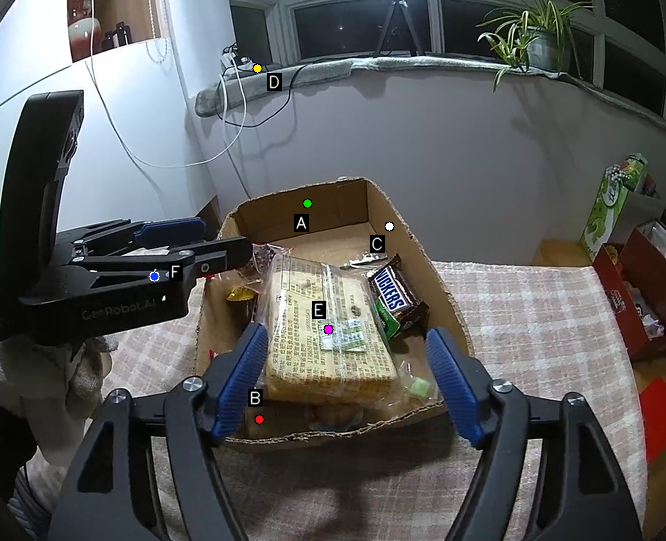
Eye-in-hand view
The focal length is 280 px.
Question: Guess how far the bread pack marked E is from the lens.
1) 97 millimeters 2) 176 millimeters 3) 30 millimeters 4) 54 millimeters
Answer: 2

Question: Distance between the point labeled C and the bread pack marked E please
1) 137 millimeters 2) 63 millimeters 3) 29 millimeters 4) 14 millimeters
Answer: 1

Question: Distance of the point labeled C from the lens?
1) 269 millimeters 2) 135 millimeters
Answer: 1

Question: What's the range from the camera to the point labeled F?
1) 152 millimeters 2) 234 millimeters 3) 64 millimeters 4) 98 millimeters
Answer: 4

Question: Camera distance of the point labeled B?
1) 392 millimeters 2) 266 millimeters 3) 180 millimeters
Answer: 3

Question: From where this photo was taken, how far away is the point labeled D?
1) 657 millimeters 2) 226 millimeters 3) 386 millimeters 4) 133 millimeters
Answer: 1

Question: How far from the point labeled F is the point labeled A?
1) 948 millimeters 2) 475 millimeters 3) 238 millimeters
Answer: 3

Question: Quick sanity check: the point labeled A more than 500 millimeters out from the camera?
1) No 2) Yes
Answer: 1

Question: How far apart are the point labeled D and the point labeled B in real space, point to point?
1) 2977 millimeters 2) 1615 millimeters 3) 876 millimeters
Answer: 3

